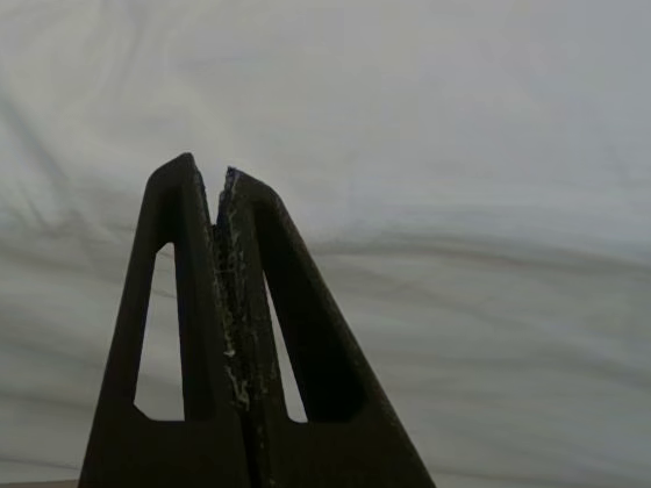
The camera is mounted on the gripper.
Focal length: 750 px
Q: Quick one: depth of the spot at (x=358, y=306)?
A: 13.9 in.
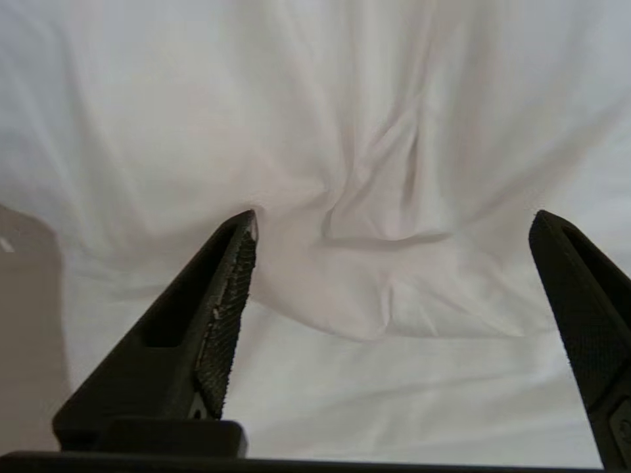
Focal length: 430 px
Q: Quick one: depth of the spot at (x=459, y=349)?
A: 8.4 in.
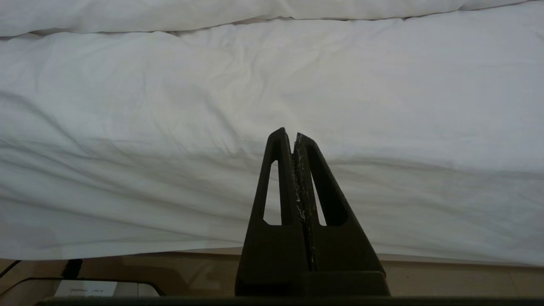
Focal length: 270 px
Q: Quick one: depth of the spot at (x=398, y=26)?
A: 16.6 in.
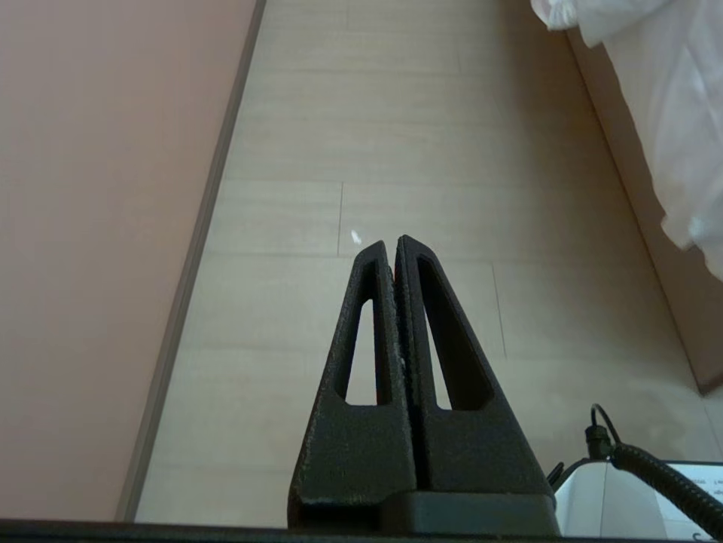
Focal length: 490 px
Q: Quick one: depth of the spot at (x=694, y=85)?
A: 21.6 in.
